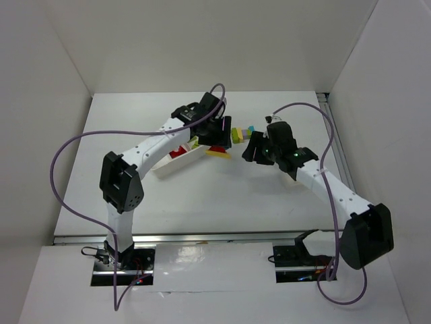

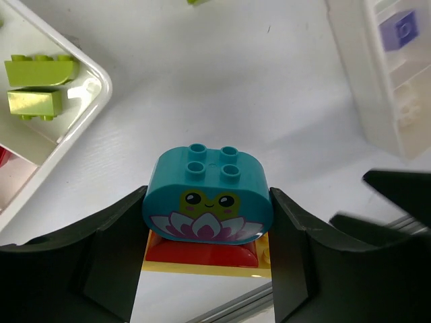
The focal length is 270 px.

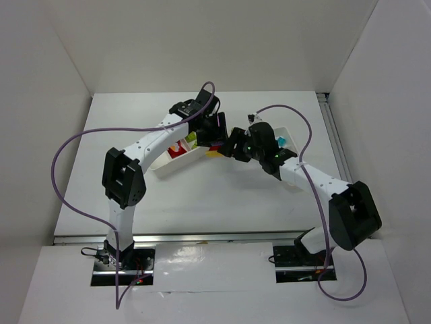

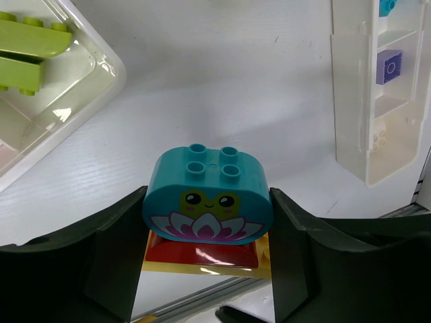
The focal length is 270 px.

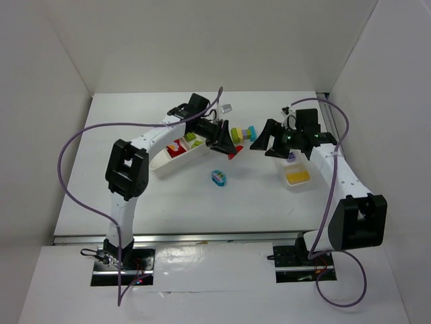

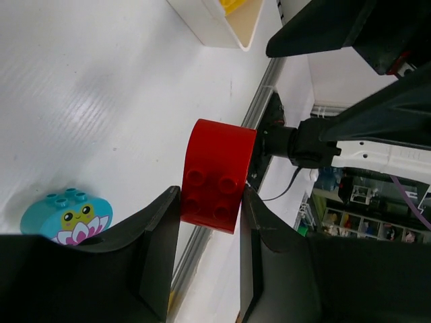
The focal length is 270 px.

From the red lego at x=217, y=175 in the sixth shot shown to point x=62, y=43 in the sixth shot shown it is 17.9 centimetres.
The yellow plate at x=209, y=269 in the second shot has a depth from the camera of 14.8 centimetres.
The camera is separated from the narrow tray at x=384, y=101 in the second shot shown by 29.1 centimetres.
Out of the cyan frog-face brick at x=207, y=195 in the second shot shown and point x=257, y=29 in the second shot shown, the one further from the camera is point x=257, y=29 in the second shot shown.
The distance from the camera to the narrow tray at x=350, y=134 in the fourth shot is 34.4 centimetres.
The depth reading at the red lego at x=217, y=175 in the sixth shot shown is 13.1 centimetres.
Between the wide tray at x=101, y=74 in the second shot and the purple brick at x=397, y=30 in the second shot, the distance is 32.3 centimetres.
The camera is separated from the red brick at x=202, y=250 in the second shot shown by 14.3 centimetres.
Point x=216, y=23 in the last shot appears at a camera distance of 29.2 centimetres.
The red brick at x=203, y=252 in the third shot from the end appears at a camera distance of 14.5 centimetres.
